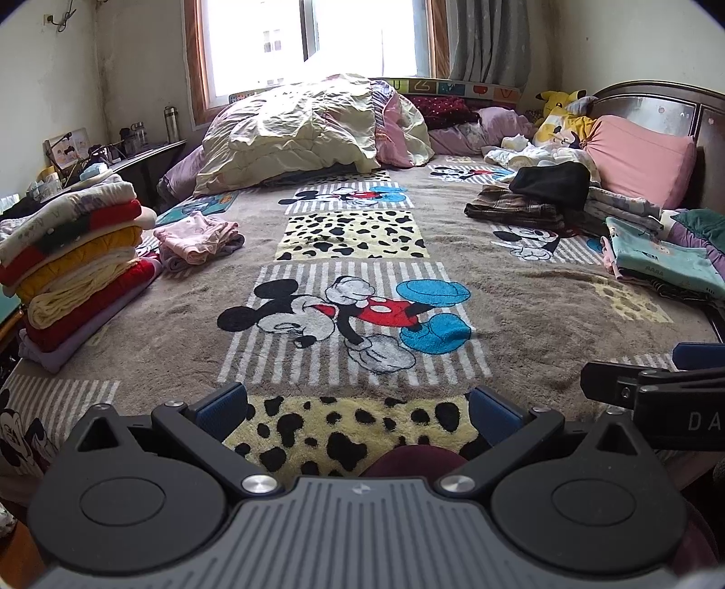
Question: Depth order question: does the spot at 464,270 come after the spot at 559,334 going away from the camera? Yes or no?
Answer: yes

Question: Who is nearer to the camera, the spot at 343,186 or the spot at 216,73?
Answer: spot at 343,186

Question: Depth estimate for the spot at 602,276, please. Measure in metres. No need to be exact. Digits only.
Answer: 0.52

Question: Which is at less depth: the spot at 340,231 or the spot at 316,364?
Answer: spot at 316,364

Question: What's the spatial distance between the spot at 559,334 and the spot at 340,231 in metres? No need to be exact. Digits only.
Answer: 0.49

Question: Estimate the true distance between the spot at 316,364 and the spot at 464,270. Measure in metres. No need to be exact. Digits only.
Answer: 0.32

